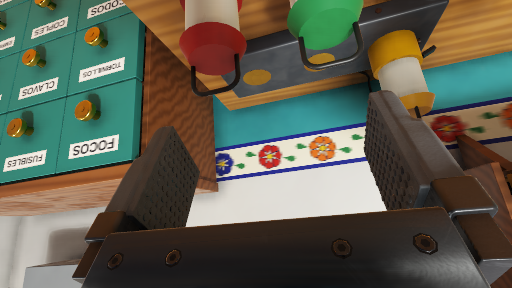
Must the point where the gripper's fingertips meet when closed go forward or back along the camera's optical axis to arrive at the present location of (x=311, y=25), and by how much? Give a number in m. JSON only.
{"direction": "forward", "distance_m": 0.120}

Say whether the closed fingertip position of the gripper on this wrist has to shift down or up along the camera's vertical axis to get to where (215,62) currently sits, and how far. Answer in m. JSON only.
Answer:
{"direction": "up", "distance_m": 0.094}

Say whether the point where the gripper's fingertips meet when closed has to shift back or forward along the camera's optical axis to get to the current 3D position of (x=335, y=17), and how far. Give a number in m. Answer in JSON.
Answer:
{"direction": "forward", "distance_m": 0.112}

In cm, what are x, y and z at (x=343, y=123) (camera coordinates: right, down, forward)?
(23.0, -5.4, 64.9)

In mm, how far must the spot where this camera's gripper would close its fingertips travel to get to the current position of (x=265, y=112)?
596

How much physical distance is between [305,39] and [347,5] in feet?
0.168

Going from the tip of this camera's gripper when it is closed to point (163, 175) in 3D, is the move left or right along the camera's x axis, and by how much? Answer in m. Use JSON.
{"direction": "left", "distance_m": 0.050}

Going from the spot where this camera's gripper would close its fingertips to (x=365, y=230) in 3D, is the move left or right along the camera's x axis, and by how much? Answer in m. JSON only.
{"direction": "right", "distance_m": 0.018}

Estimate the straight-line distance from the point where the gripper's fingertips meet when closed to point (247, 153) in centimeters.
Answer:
57.3

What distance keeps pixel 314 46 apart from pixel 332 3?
0.181 feet

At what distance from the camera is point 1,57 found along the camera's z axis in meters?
0.605

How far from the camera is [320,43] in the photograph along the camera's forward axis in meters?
0.279

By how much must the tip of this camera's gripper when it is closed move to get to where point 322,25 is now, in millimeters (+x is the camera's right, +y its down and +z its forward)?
(60, -118, 121)

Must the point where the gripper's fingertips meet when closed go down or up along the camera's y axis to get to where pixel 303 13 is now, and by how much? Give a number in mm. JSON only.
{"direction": "up", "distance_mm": 126}

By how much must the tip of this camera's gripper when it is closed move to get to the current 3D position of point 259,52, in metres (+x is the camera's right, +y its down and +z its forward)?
(-0.002, -0.163, 0.318)

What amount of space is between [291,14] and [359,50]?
7.8 cm

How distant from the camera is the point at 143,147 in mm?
438

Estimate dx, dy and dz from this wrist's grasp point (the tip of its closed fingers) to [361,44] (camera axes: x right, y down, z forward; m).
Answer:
(0.096, -0.095, 0.112)

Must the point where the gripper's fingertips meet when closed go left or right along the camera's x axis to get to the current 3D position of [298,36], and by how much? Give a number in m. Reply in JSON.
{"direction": "right", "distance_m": 0.038}

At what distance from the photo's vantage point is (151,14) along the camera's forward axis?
0.389m
